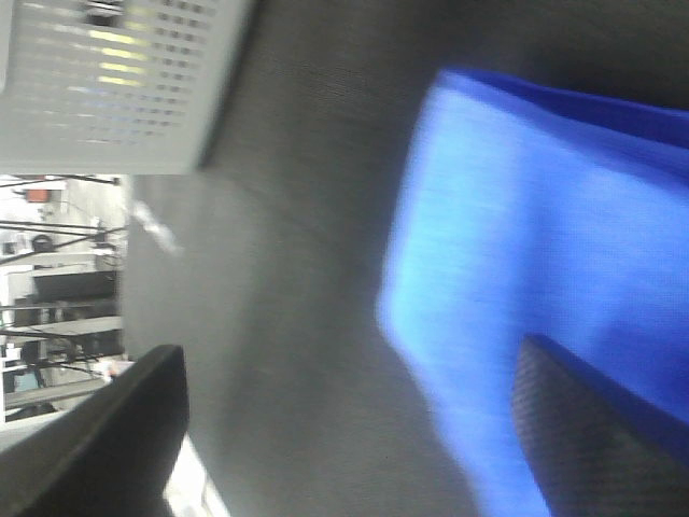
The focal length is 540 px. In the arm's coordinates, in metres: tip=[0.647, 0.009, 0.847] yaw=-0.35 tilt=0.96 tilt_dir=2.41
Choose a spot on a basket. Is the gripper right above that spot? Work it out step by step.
Basket: at (120, 75)
Spot straight below the gripper: (583, 322)
Offset right in the image: about -0.264 m
Offset up in the image: about 0.121 m
Image right, in the arm's axes = (cos(yaw), sin(yaw)) = (cos(-0.35), sin(-0.35)) = (0.939, -0.343)
Image up, in the arm's axes = (-sin(yaw), cos(yaw)) = (0.343, 0.939)
Move = offset right * image right + offset up * image up = -0.264 * (0.939, -0.343) + 0.121 * (0.343, 0.939) = (-0.206, 0.204) m
New position = tip + move = (0.647, 0.009) + (-0.206, 0.204) = (0.441, 0.213) m
Length of the move = sqrt((-0.206)^2 + 0.204^2) = 0.290 m
Lined up (within 0.02 m)? 0.290 >= 0.02, so no
